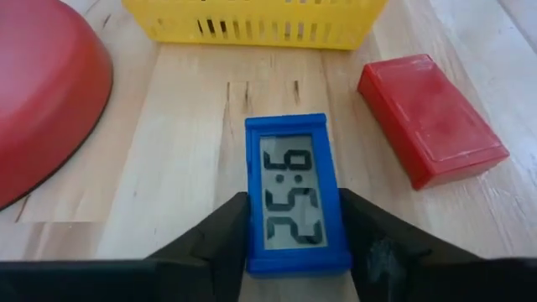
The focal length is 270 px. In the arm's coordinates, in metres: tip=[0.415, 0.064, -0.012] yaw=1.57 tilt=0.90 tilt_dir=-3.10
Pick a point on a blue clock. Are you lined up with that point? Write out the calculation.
Blue clock: at (295, 192)
Going straight down, the gripper lands at: (295, 201)
Error right in the picture ≈ 0.000 m
Error up in the picture ≈ -0.001 m
Picture right, in the arm's axes = (cos(yaw), sin(yaw)) = (cos(1.57), sin(1.57)) = (0.001, 1.000)
Picture up, in the arm's axes = (-sin(yaw), cos(yaw)) = (-1.000, 0.001)
Move = error right × picture right + error up × picture up = 0.000 × (0.001, 1.000) + (-0.001) × (-1.000, 0.001) = (0.001, 0.000) m
Target = tip + move = (0.415, 0.064) + (0.001, 0.000) = (0.416, 0.064) m
Length of the move = √(0.001² + 0.000²) = 0.001 m
Lined up (within 0.02 m)? 0.001 < 0.02, so yes
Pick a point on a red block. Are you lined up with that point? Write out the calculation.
Red block: at (430, 117)
Going straight down, the gripper lands at: (295, 201)
Error right in the picture ≈ 0.055 m
Error up in the picture ≈ 0.028 m
Picture right, in the arm's axes = (cos(yaw), sin(yaw)) = (cos(1.57), sin(1.57)) = (0.001, 1.000)
Picture up, in the arm's axes = (-sin(yaw), cos(yaw)) = (-1.000, 0.001)
Move = error right × picture right + error up × picture up = 0.055 × (0.001, 1.000) + 0.028 × (-1.000, 0.001) = (-0.028, 0.055) m
Target = tip + move = (0.415, 0.064) + (-0.028, 0.055) = (0.387, 0.119) m
Length of the move = √((-0.028)² + 0.055²) = 0.062 m
Lined up (within 0.02 m)? 0.062 ≥ 0.02, so no
